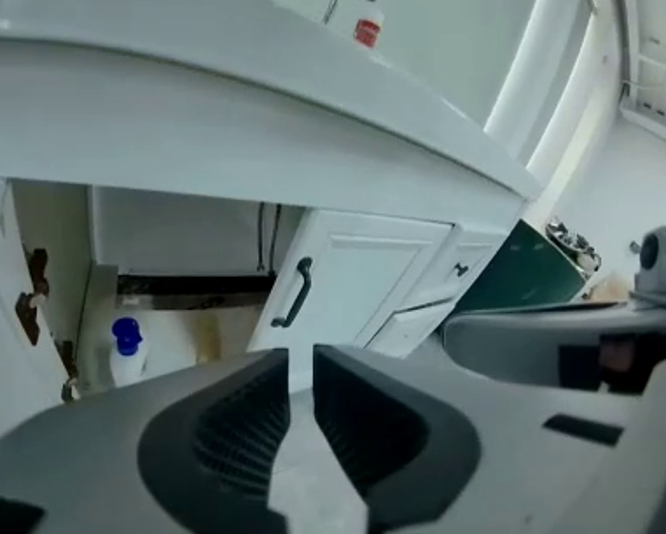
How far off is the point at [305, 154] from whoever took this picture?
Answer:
Looks like 20.1 centimeters.
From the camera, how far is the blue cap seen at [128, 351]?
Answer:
31.6 centimeters, roughly.
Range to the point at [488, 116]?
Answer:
The depth is 136.0 centimeters.
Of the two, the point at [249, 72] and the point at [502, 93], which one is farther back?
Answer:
Farther: the point at [502, 93]
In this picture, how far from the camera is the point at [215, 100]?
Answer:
It's roughly 13.5 centimeters from the lens.
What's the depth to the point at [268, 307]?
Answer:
Depth: 34.4 centimeters.
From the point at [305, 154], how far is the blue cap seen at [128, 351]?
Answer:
I'd say 36.5 centimeters.
